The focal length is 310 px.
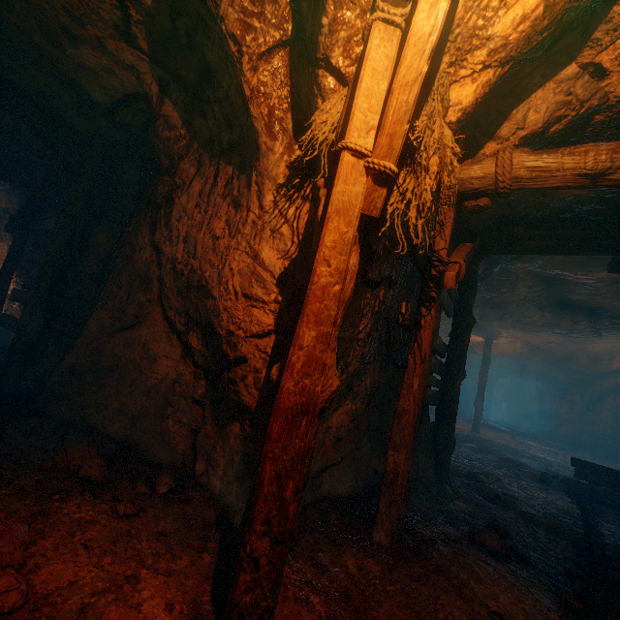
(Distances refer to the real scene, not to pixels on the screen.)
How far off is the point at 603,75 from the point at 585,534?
18.3 feet

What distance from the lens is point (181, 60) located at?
355 centimetres

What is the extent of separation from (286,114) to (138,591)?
3.86m

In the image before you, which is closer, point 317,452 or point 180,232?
point 317,452

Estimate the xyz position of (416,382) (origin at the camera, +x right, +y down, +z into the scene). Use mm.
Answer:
(1123, 764, 3281)

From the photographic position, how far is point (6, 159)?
646 cm

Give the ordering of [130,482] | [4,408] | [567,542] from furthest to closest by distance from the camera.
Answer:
[567,542] → [4,408] → [130,482]

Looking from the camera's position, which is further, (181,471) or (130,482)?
(181,471)

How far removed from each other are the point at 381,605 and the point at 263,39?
4.64 m

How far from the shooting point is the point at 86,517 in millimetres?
2248

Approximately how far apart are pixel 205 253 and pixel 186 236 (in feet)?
1.63

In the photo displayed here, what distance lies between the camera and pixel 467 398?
24672 mm

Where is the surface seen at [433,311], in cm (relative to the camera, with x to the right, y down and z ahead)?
(135, 2, 339)

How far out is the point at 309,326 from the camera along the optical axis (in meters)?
1.82

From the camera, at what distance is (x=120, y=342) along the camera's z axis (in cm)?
420

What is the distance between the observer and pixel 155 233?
14.4ft

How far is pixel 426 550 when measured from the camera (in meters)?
2.90

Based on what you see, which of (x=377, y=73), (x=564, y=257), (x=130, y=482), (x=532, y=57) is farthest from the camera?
(x=564, y=257)

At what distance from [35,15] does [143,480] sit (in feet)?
17.0

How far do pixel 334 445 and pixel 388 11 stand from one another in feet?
13.5

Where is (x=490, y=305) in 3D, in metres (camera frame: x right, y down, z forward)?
(6.16, -0.15, 10.57)

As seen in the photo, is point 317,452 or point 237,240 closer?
point 237,240

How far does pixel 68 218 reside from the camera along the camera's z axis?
505 cm
